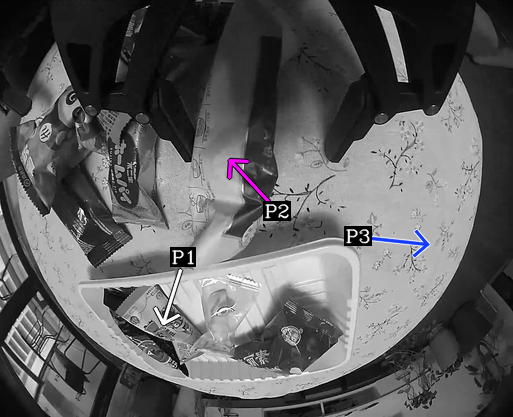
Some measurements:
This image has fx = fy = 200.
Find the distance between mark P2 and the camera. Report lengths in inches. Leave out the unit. 3.7
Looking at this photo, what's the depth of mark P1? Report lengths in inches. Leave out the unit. 5.8
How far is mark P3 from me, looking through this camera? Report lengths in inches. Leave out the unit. 5.8
